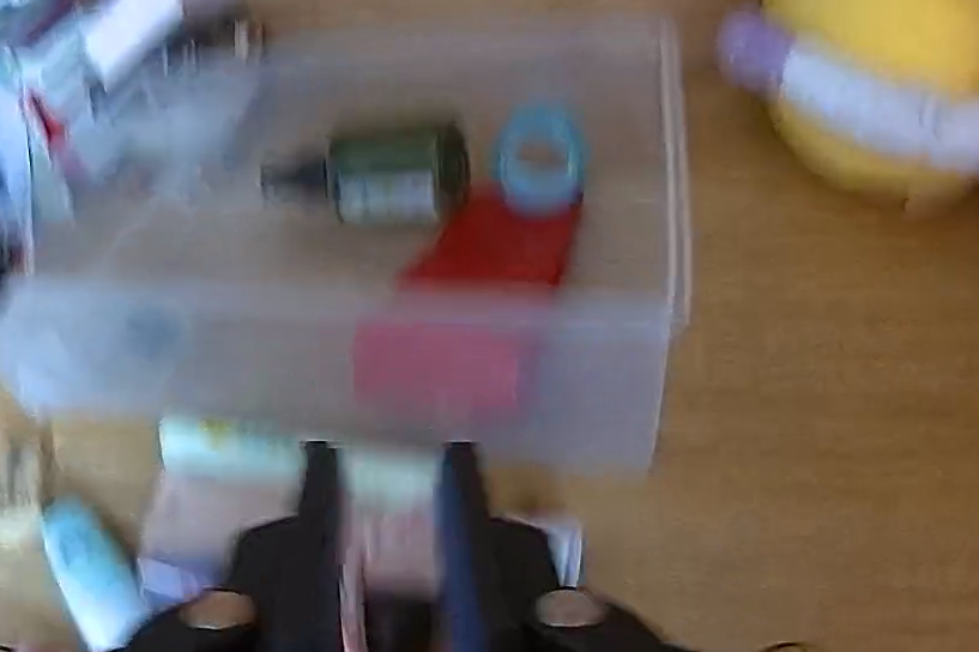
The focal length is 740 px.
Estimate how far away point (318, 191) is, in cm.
33.1
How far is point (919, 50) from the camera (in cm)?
19.2
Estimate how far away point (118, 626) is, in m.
0.199
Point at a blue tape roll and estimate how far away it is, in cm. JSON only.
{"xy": [537, 152], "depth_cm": 30.2}
